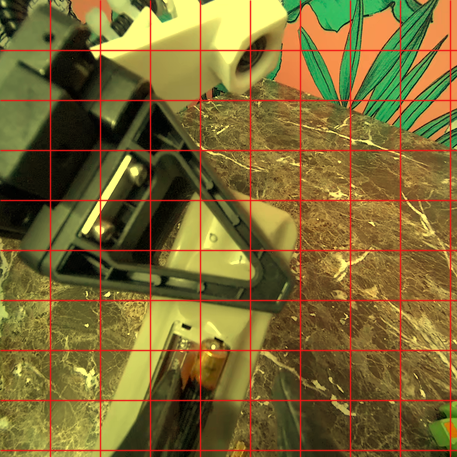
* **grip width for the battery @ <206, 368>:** 1.1 cm
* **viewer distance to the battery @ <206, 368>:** 9.2 cm
